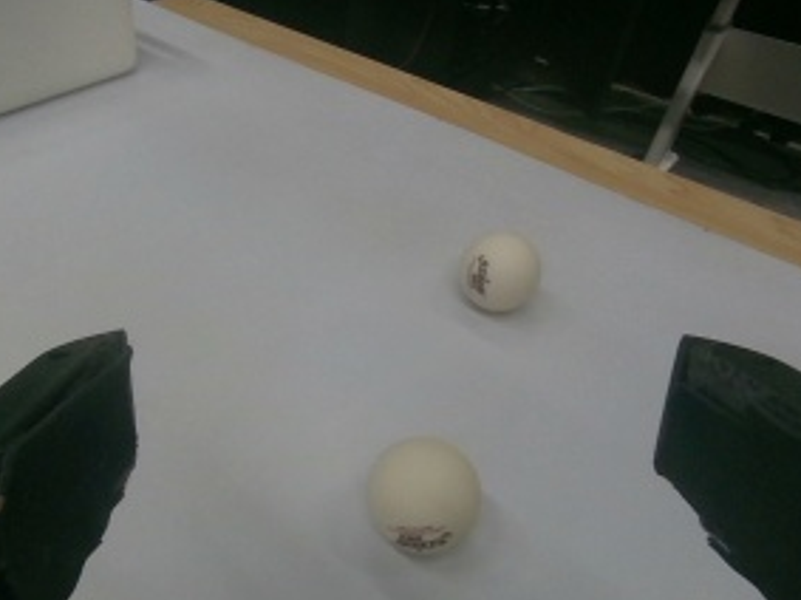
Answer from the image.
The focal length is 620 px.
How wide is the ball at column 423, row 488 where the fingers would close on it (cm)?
3.8
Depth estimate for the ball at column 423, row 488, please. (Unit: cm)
20.5
